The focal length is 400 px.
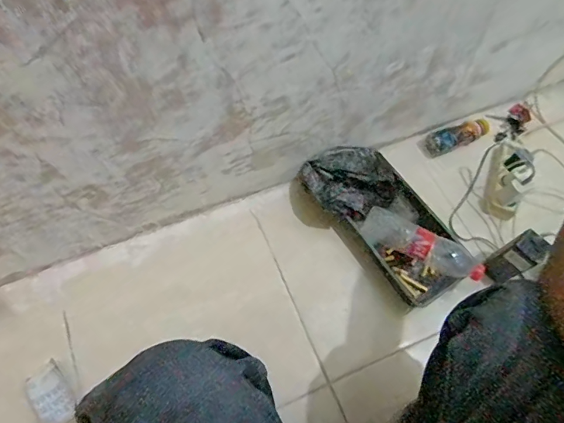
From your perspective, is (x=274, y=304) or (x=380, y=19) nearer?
(x=380, y=19)

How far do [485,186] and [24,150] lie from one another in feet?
2.877

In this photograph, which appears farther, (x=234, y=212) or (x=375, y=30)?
(x=234, y=212)

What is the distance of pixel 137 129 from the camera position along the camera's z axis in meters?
0.579

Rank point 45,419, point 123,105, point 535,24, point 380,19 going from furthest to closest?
point 535,24, point 45,419, point 380,19, point 123,105

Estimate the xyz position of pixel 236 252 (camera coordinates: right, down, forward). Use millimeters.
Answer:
(-94, 85, 848)

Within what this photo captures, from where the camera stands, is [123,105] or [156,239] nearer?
[123,105]

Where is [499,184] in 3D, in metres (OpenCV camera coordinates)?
(0.479, -0.059, 0.886)

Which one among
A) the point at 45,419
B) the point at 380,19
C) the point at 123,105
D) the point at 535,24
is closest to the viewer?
the point at 123,105

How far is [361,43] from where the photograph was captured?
0.620 meters

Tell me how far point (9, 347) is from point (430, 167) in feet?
3.019

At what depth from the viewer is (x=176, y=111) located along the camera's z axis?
1.900 ft

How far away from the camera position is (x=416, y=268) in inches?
31.12

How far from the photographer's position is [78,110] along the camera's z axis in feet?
1.668

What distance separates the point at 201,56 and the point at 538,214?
2.678 feet

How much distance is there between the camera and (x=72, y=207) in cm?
67.4

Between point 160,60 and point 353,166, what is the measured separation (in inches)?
17.49

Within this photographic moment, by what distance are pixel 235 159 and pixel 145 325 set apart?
35.8 cm

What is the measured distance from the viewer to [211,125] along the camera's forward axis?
63.8 centimetres

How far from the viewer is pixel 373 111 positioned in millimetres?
798

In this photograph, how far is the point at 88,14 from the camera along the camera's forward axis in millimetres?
410

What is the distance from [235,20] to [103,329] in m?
0.590

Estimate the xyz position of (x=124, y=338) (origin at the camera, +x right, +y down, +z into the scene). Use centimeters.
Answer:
(-29.2, 23.5, 75.2)
